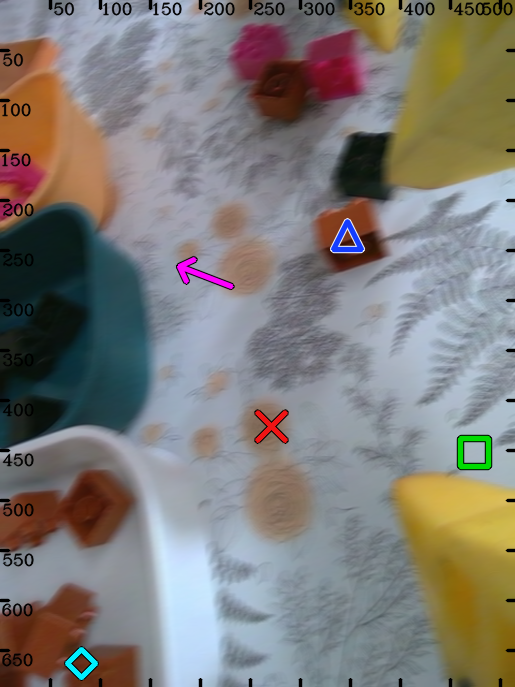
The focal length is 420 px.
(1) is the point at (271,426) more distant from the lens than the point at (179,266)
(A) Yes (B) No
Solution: (B) No
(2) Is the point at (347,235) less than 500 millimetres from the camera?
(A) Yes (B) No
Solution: (A) Yes
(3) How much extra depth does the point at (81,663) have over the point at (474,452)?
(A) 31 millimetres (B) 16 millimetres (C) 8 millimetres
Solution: (A) 31 millimetres
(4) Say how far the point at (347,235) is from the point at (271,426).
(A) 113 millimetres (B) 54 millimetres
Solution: (A) 113 millimetres
